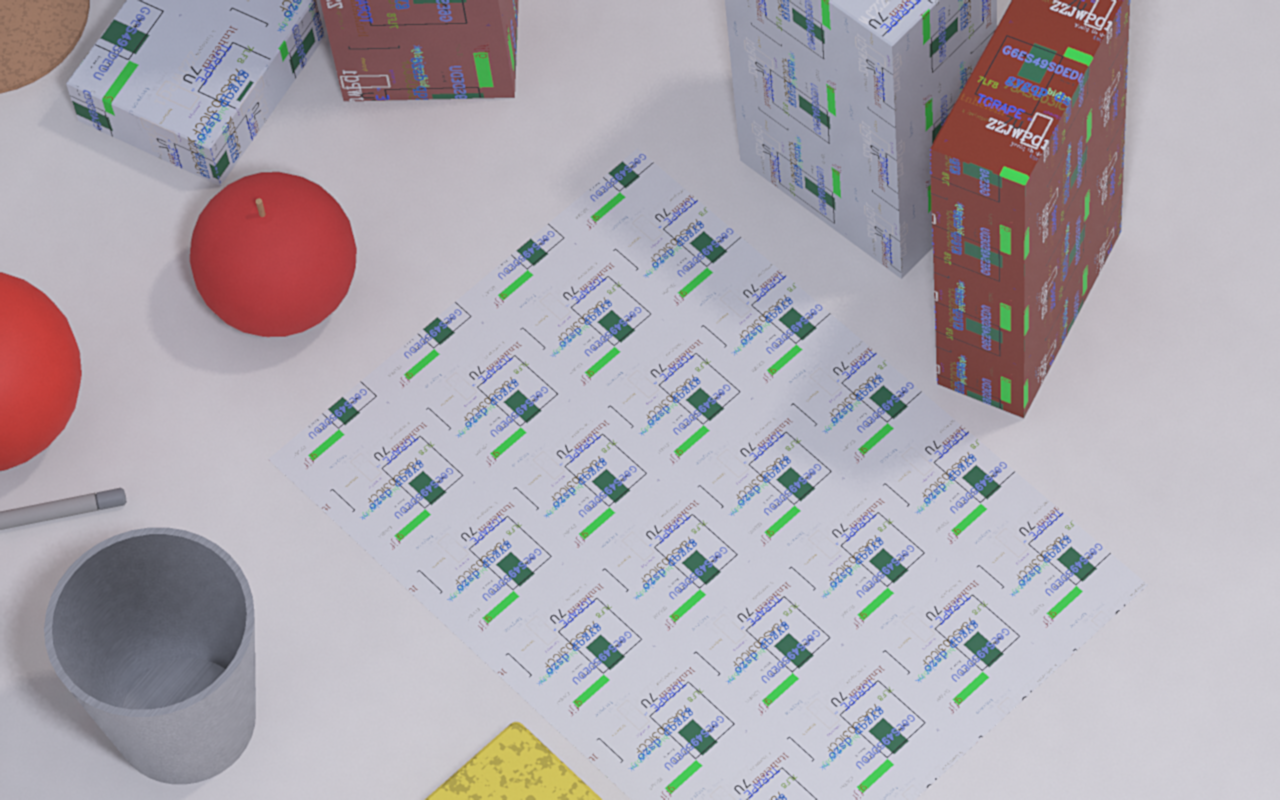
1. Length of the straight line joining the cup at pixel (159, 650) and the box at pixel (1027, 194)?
1.3 feet
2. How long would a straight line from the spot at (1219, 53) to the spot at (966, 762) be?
1.1 feet
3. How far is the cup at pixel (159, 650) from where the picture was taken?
6.0 feet
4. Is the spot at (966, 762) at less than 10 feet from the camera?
yep
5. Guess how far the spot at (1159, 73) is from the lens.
6.4 feet
